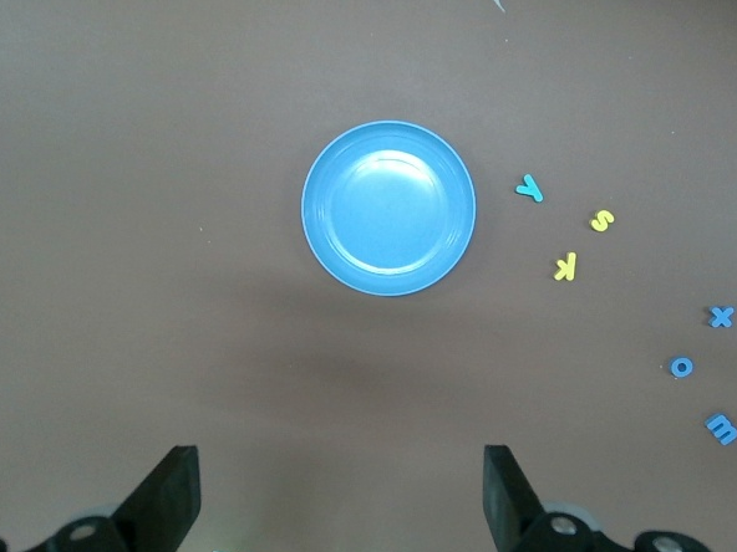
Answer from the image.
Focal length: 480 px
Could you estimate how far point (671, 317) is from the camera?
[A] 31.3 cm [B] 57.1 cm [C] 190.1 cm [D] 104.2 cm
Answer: B
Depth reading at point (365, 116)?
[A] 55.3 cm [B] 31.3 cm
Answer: A
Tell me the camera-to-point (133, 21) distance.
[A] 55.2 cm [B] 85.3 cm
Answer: A
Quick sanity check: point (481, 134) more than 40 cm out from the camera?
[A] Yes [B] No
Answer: A
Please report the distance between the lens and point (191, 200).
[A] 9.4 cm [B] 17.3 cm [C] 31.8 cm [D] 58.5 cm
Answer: D
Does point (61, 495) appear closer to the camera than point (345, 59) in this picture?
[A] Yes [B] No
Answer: B
